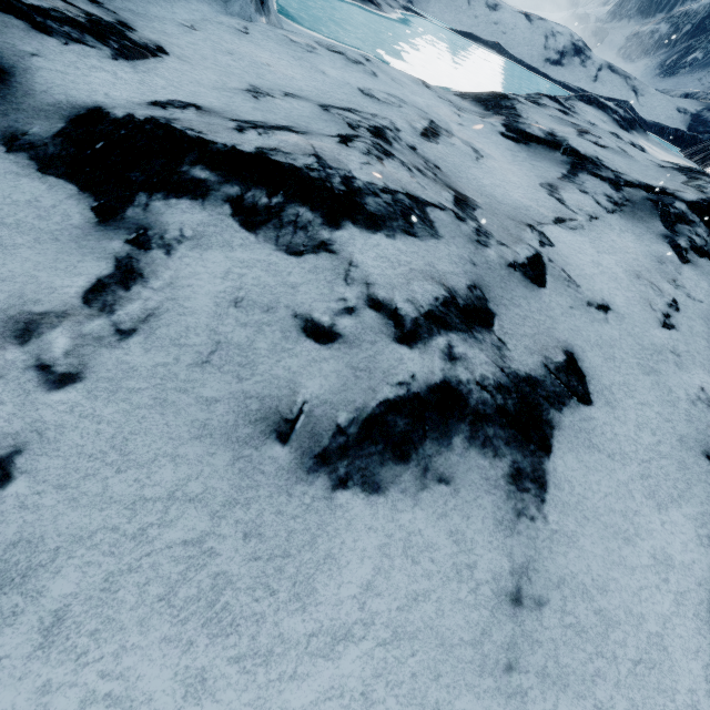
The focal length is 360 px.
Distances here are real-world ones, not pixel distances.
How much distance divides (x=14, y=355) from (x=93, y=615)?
1.21 m

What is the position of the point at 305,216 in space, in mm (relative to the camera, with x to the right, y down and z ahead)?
(-389, -1088, 2797)

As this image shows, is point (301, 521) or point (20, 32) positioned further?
point (20, 32)

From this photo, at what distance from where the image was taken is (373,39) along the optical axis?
1466 centimetres

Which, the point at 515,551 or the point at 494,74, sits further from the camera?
the point at 494,74

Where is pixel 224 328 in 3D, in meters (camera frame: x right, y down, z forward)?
(-0.77, -0.15, 2.10)

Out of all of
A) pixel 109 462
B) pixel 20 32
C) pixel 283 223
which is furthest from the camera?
pixel 20 32

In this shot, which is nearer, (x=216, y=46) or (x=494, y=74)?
(x=216, y=46)

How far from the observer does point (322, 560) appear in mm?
1656

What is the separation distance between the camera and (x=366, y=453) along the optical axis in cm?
200

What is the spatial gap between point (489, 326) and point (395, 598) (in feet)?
7.09

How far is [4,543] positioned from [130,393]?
69 centimetres

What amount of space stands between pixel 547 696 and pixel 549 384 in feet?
6.59

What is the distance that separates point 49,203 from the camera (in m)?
2.34

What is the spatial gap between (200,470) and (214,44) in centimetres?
644

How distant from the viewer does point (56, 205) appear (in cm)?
235

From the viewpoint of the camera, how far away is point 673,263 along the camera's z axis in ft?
19.3

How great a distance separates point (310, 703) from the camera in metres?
1.37

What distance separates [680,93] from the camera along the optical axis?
1375 inches

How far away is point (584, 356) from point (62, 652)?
4.01m

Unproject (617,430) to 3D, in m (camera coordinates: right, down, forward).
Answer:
(2.24, 0.65, 3.03)

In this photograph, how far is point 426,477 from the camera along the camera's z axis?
6.82ft

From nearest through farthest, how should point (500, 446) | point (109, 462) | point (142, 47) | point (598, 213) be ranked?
point (109, 462), point (500, 446), point (142, 47), point (598, 213)
